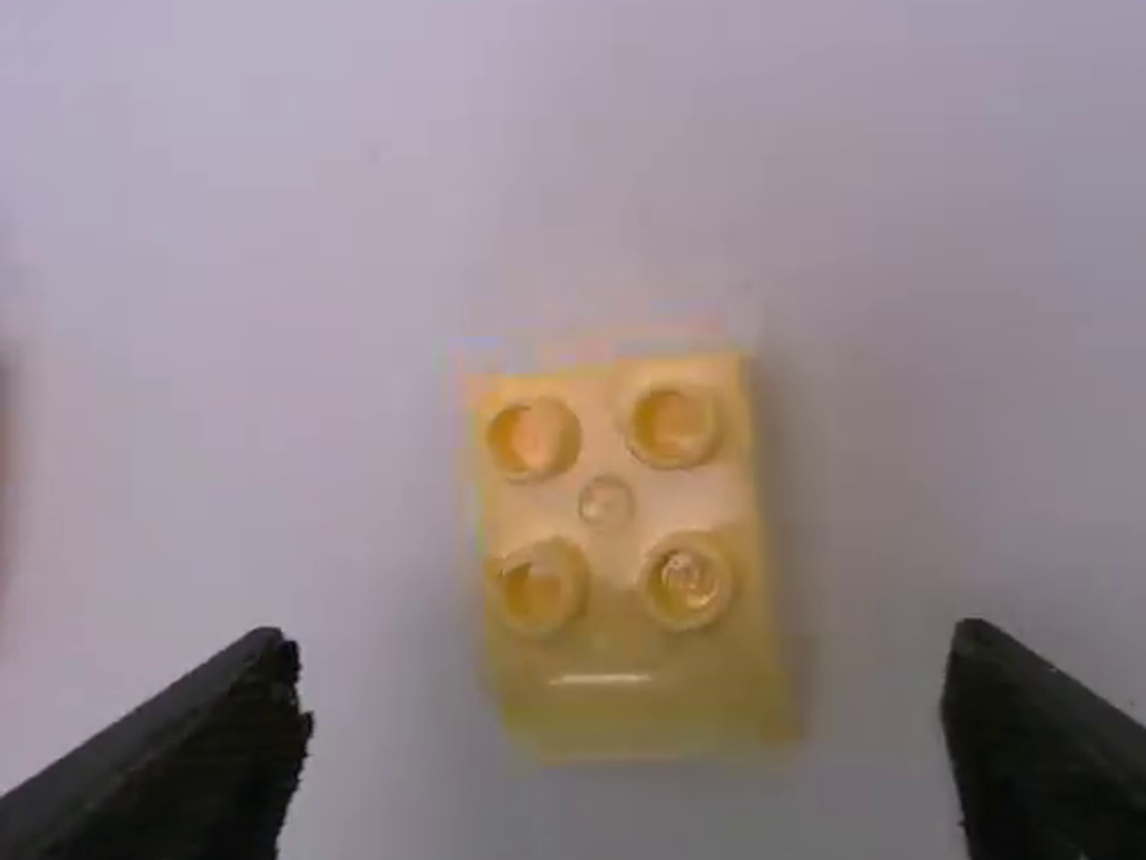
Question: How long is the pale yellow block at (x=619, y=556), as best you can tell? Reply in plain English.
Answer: around 43 millimeters

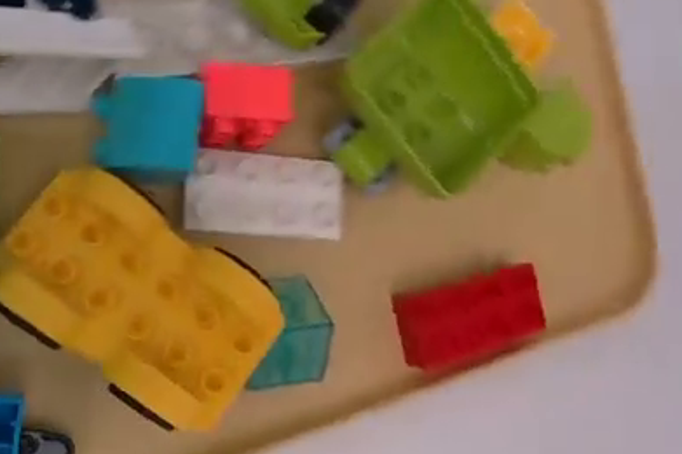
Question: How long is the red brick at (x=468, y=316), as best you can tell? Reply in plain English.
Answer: around 66 millimeters

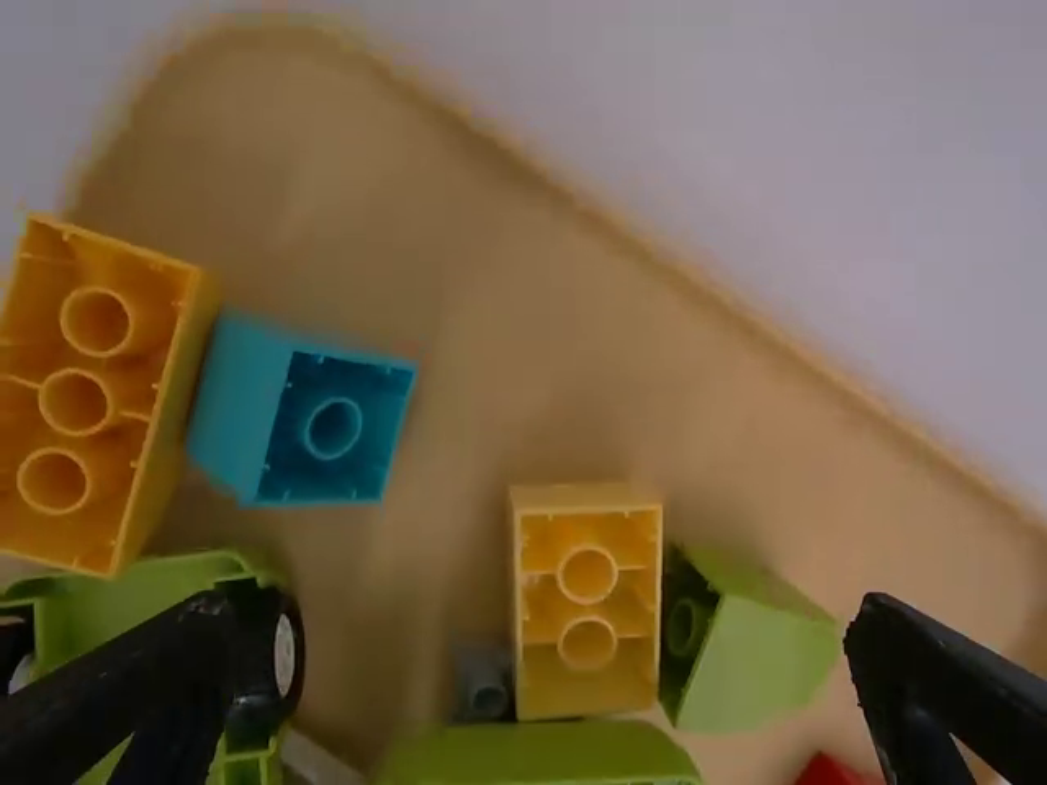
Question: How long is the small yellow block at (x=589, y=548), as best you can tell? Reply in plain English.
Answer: around 49 millimeters

